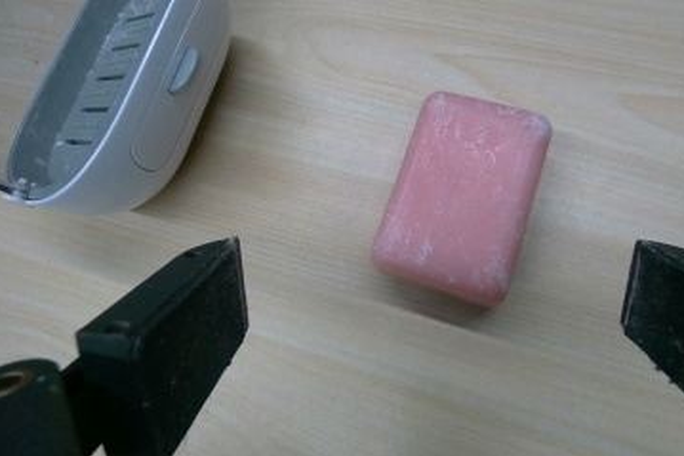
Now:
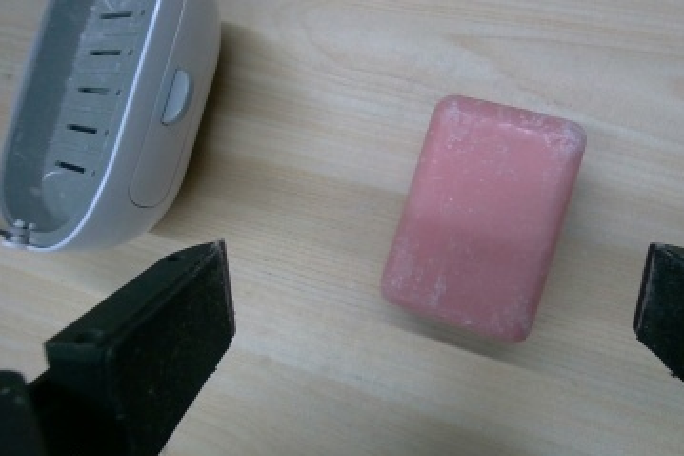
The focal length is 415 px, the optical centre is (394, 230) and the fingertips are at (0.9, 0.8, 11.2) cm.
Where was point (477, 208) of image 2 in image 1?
[460, 180]
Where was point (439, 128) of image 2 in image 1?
[427, 115]
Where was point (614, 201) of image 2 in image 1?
[576, 190]
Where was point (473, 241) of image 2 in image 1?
[456, 208]
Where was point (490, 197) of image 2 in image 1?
[472, 171]
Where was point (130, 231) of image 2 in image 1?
[132, 194]
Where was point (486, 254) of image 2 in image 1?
[468, 219]
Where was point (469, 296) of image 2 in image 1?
[453, 256]
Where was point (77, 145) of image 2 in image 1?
[87, 123]
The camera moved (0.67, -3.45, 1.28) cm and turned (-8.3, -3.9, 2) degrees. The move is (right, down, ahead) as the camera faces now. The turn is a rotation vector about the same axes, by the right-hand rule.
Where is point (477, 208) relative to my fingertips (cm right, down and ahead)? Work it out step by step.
Match in image 1: (460, 180)
Lens distortion: small
Corrected for the turn = (460, 180) rotated by (8.3, 3.9, -2) degrees = (489, 113)
Parallax in y = 113 - 208 = -95 px
Pixels from centre = 113 - 230 = -117 px
Depth = (focal length · move down - pixels from centre · move ahead) / parallax = (415 · (-3.45) - (-117) · 1.28) / (-95) = (-1431.75 - (-149.76)) / (-95) = -1281.99 / (-95) = 13.5 cm
Right of the camera = (x - centre x) · depth / focal length = (477 - 394) · 13.5 / 415 = 2.7 cm
Down from the camera = (y - centre y) · depth / focal length = (208 - 230) · 13.5 / 415 = -0.7 cm
Offset = (right, down, depth) - fingertips = (2.7, -0.7, 13.5) - (0.9, 0.8, 11.2) = (1.8, -1.5, 2.3) cm
Would the fingertips close on that exact spot? no
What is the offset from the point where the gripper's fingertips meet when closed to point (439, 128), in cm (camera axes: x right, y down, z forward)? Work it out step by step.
Match in image 1: (427, 115)
Lens distortion: small
Corrected for the turn = (427, 115) rotated by (8.3, 3.9, -2) degrees = (453, 44)
Parallax in y = 44 - 128 = -84 px
Pixels from centre = 44 - 230 = -186 px
Depth = (focal length · move down - pixels from centre · move ahead) / parallax = (415 · (-3.45) - (-186) · 1.28) / (-84) = (-1431.75 - (-238.08)) / (-84) = -1193.67 / (-84) = 14.2 cm
Right of the camera = (x - centre x) · depth / focal length = (439 - 394) · 14.2 / 415 = 1.5 cm
Down from the camera = (y - centre y) · depth / focal length = (128 - 230) · 14.2 / 415 = -3.5 cm
Offset = (right, down, depth) - fingertips = (1.5, -3.5, 14.2) - (0.9, 0.8, 11.2) = (0.6, -4.3, 3.0) cm
Would the fingertips close on that exact spot? no
